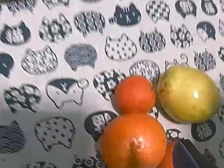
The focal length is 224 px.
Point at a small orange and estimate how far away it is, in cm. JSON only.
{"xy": [133, 94], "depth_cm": 21.9}
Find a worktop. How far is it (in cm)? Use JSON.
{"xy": [44, 56], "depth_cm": 26.6}
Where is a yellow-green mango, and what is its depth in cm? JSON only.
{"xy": [188, 98], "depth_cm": 20.5}
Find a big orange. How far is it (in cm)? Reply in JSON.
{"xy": [133, 144], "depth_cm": 18.0}
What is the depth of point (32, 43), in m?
0.270
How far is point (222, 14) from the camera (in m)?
0.318
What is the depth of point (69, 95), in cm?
24.7
